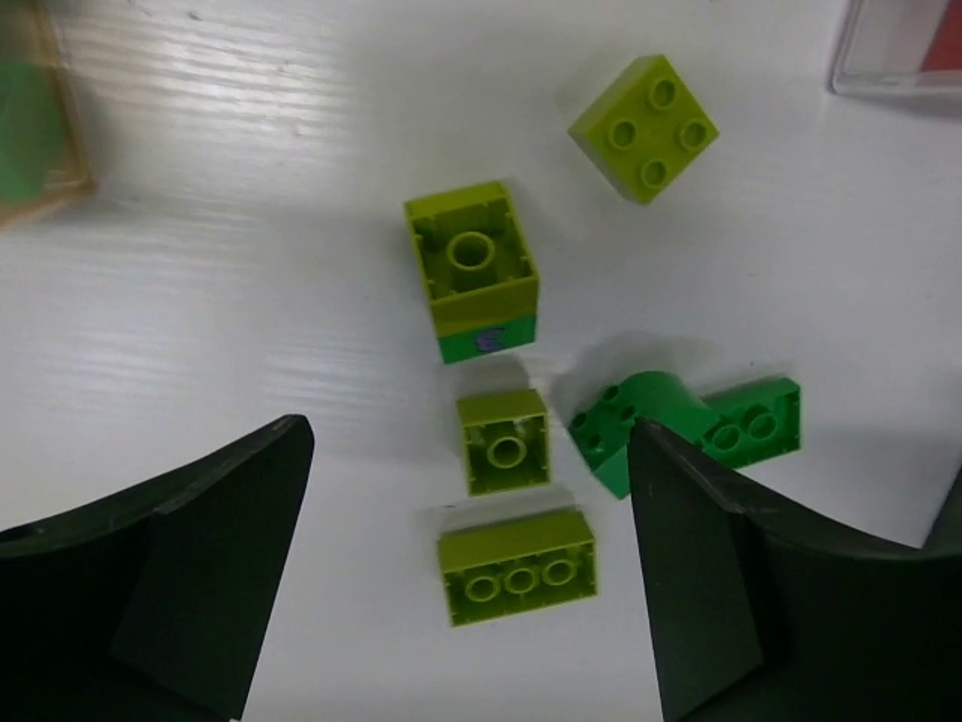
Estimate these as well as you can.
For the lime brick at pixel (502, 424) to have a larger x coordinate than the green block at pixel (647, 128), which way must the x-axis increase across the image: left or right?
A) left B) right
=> A
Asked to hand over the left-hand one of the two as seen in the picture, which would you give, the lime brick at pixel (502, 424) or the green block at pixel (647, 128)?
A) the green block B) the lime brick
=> B
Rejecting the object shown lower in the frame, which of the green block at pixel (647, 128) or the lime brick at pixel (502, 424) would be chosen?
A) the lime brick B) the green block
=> B
